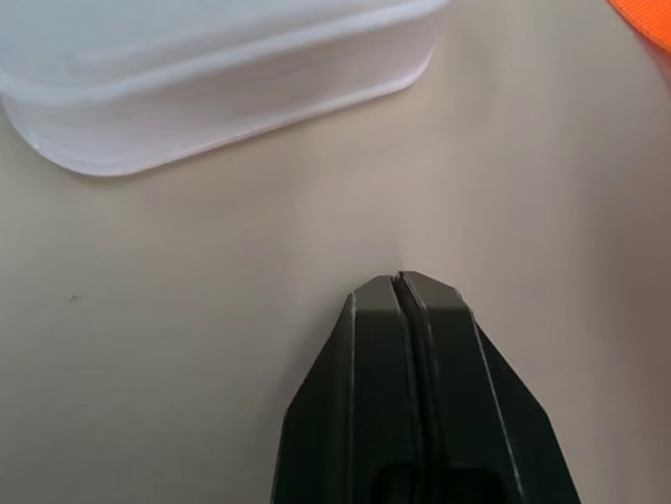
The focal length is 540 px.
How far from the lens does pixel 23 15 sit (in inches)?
3.25

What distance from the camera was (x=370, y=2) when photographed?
3.52 inches

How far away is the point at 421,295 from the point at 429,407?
0.020 m

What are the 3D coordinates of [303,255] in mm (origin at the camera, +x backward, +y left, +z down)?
(-101, 6, 1)

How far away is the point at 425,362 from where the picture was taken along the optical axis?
6.5 centimetres

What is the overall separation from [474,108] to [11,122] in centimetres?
9.0

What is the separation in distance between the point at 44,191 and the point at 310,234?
4.8 centimetres

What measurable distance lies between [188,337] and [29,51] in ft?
0.162

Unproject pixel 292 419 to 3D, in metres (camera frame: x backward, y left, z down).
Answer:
(-0.063, 0.005, 0.020)

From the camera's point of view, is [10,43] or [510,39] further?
[510,39]

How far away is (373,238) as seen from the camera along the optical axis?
0.104m

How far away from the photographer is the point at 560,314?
10.2 cm

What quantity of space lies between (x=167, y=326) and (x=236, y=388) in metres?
0.016

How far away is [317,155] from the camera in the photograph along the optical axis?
0.352 feet

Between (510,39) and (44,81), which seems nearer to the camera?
(44,81)

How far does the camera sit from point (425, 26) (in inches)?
3.88

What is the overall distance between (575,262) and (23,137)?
10.6 centimetres

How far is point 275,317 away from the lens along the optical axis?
96 millimetres

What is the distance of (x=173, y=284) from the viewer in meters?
0.096

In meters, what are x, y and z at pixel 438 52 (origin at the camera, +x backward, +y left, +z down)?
(-0.119, -0.023, -0.044)
